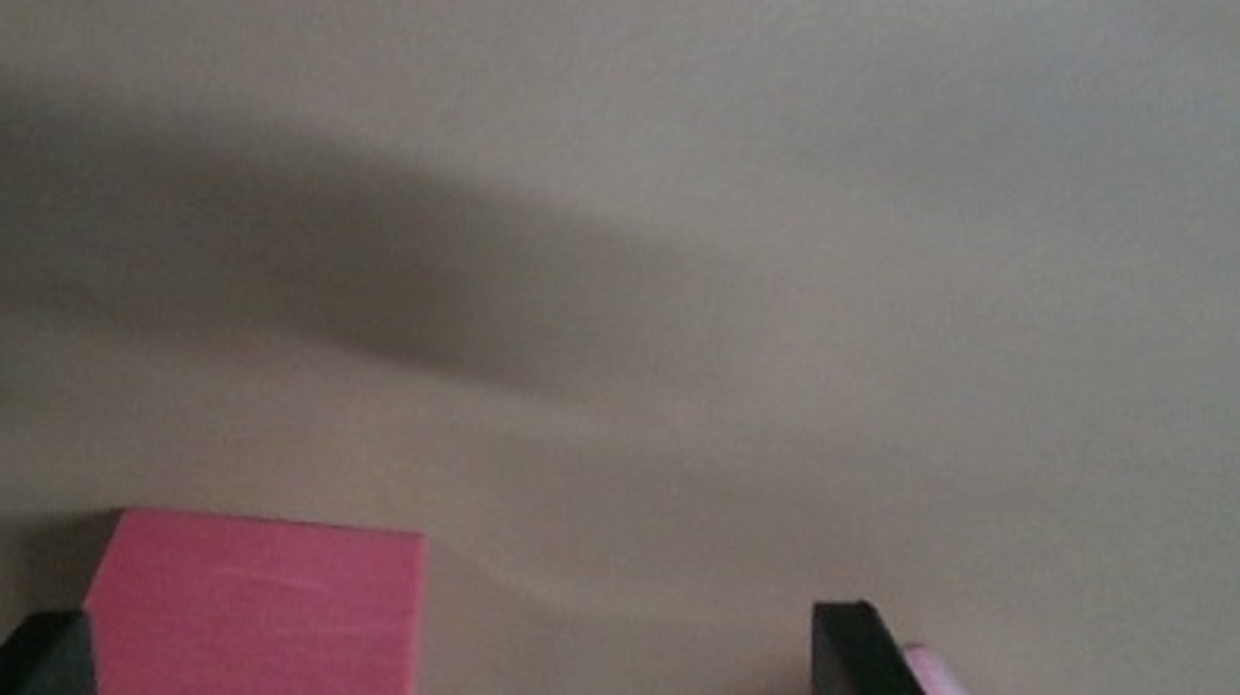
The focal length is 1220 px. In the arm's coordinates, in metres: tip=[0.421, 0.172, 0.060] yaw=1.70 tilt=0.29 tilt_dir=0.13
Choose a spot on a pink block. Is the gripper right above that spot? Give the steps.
Pink block: at (253, 636)
Where the gripper would land: (473, 364)
Offset right in the picture ≈ -0.038 m
Offset up in the picture ≈ -0.035 m
Picture right, in the arm's axes = (cos(yaw), sin(yaw)) = (cos(1.70), sin(1.70)) = (-0.129, 0.992)
Picture up, in the arm's axes = (-sin(yaw), cos(yaw)) = (-0.992, -0.129)
Move = offset right × picture right + offset up × picture up = -0.038 × (-0.129, 0.992) + (-0.035) × (-0.992, -0.129) = (0.040, -0.033) m
Target = tip + move = (0.421, 0.172) + (0.040, -0.033) = (0.461, 0.139) m
Distance to move = √(0.040² + (-0.033)²) = 0.052 m
Lined up (within 0.02 m)? 0.052 ≥ 0.02, so no
